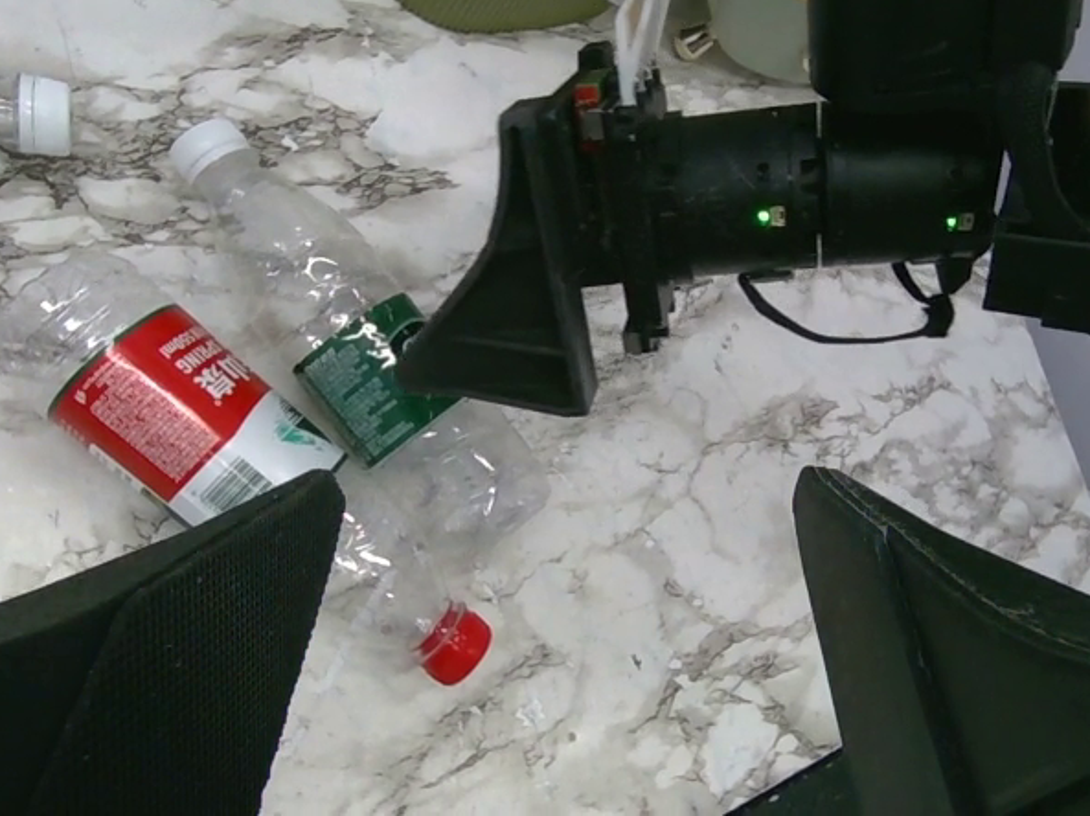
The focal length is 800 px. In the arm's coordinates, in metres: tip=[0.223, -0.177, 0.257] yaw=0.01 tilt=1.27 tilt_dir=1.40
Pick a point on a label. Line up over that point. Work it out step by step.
Label: pixel (166, 407)
Spot straight below the gripper: (297, 596)
Offset right in the image: about -0.065 m
Offset up in the image: about 0.059 m
Image right, in the arm's axes = (cos(yaw), sin(yaw)) = (cos(0.01), sin(0.01)) = (1.000, 0.010)
Image up, in the arm's axes = (-sin(yaw), cos(yaw)) = (-0.010, 1.000)
Move = offset right * image right + offset up * image up = -0.065 * (1.000, 0.010) + 0.059 * (-0.010, 1.000) = (-0.066, 0.058) m
Goal = tip + move = (0.223, -0.177) + (-0.066, 0.058) = (0.157, -0.119) m
Distance to move = sqrt((-0.066)^2 + 0.058^2) = 0.088 m
Lined up before moving (within 0.02 m)? 0.088 >= 0.02, so no
